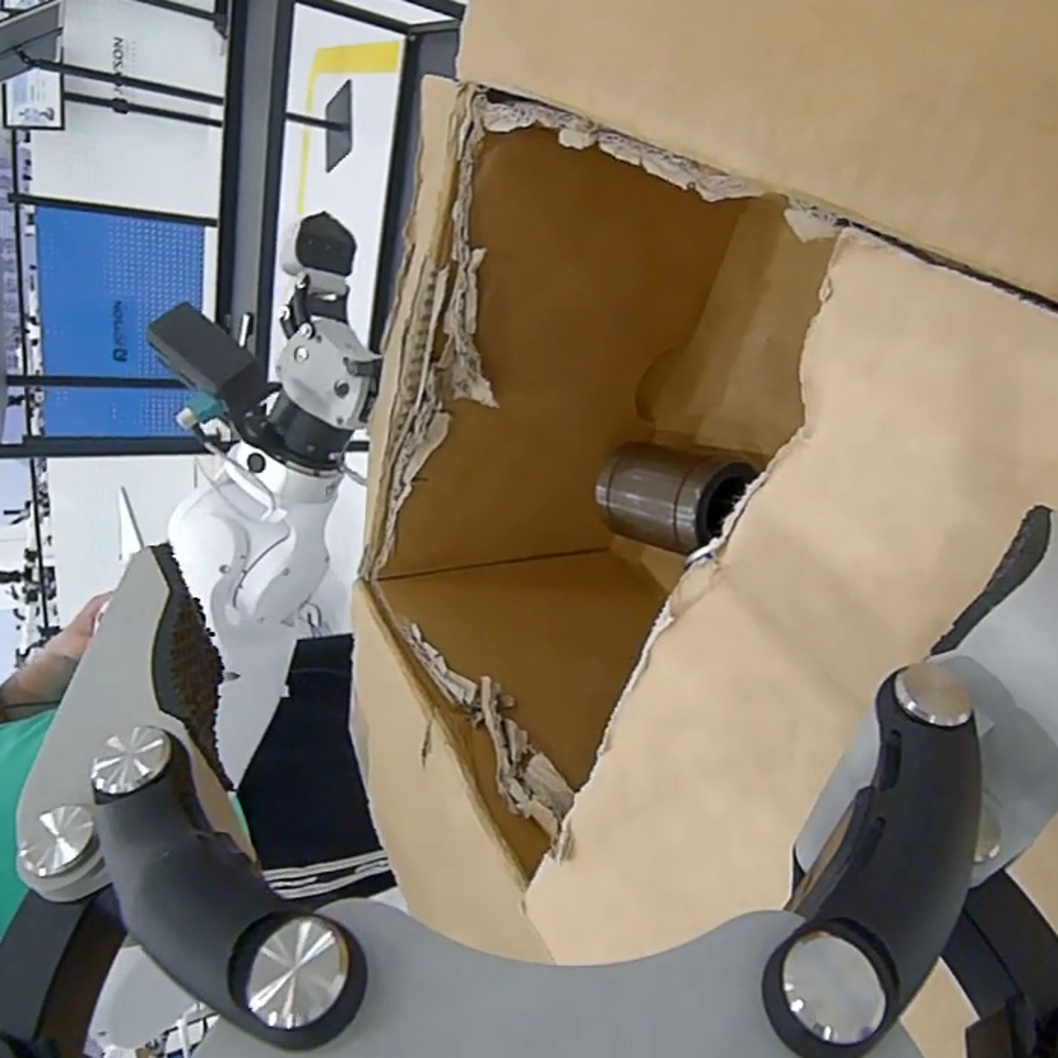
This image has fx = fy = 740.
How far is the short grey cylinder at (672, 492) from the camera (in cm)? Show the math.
Actual size ≈ 4.9 cm
Endpoints: (659, 548), (683, 452)
Size in the image = √((683 - 659)² + (548 - 452)²) = 99 px
Distance from the camera = focal length · actual size / size in the image = 740 · 4.9 / 99 = 36.6 cm
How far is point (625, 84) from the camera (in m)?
0.189
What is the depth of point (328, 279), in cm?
49.0
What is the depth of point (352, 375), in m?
0.472
